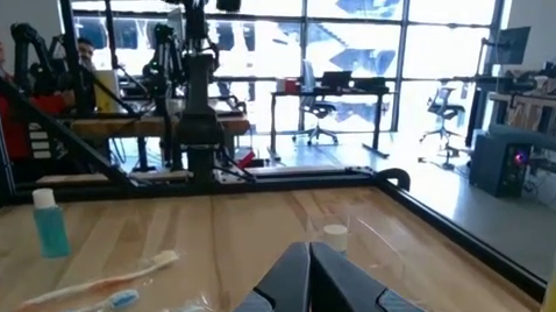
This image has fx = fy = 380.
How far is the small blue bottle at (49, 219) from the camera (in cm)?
50.9
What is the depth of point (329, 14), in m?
4.44
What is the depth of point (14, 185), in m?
0.69
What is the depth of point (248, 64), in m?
4.30
